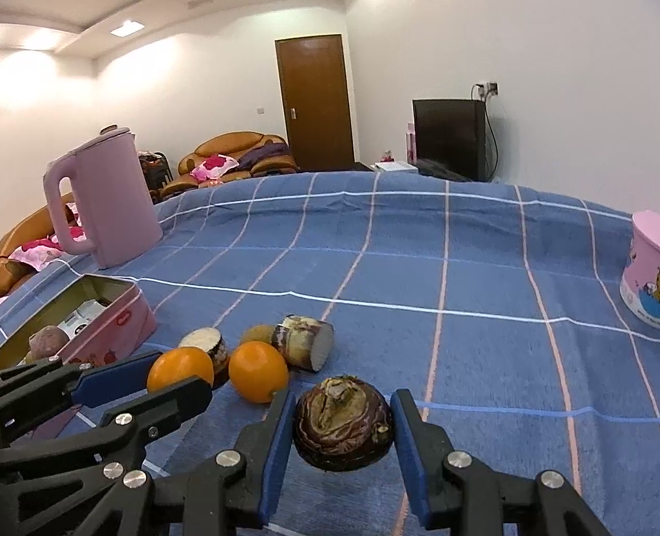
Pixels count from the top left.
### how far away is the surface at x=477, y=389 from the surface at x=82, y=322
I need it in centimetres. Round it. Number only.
41

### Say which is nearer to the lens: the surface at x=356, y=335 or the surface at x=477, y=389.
surface at x=477, y=389

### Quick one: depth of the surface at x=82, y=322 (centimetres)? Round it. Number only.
29

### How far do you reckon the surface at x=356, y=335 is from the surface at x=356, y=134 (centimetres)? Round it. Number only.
448

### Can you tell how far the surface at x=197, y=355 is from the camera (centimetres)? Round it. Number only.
14

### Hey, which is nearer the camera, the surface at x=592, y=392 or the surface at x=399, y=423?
surface at x=399, y=423

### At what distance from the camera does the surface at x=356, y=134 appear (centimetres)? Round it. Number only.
424

